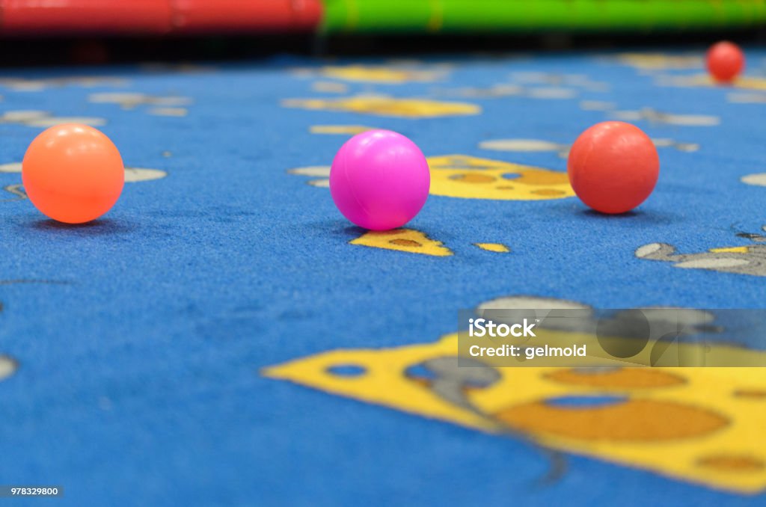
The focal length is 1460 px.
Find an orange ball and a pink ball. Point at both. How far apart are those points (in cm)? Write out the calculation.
Orange ball: at (72, 173), depth ≈ 100.5 cm
Pink ball: at (379, 180), depth ≈ 99.8 cm
Gap across the image ≈ 21.0 cm
Depth gap = 100.5 - 99.8 = 0.7 cm
Distance = sqrt(gap across the image^2 + depth gap^2) = sqrt(21.0^2 + 0.7^2) = 21.0 cm
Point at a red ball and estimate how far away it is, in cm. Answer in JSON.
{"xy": [613, 167], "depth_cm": 107.6}
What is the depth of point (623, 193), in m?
1.09
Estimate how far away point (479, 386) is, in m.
0.77
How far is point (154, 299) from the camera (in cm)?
87.1
